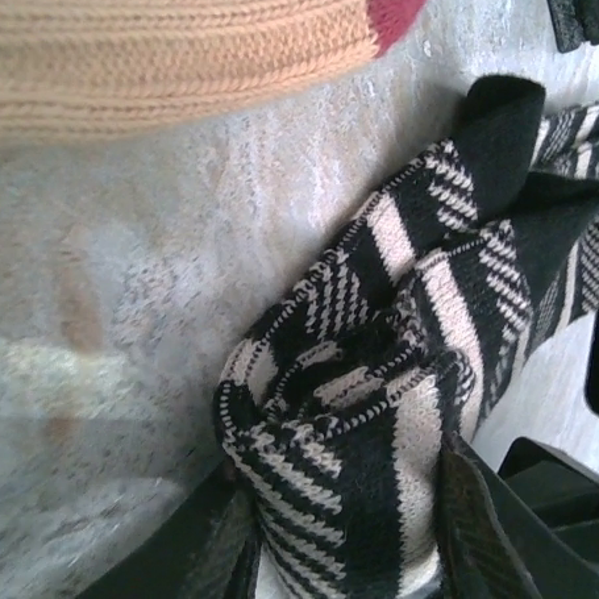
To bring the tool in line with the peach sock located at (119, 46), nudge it left.
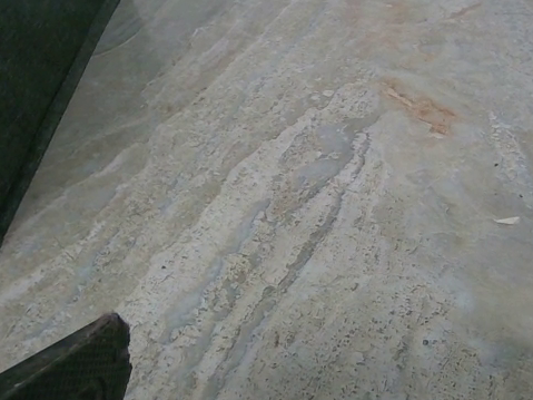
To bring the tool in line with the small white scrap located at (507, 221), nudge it right.
